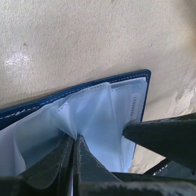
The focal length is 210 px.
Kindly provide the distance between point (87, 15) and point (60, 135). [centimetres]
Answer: 7.9 cm
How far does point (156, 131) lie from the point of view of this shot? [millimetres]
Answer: 155 mm
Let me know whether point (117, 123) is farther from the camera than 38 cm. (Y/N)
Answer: N
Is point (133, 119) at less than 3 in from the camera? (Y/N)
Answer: N
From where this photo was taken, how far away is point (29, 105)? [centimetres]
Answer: 11.9 cm
